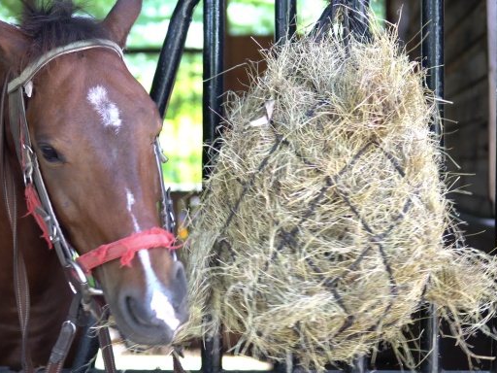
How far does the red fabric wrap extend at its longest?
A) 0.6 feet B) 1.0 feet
A
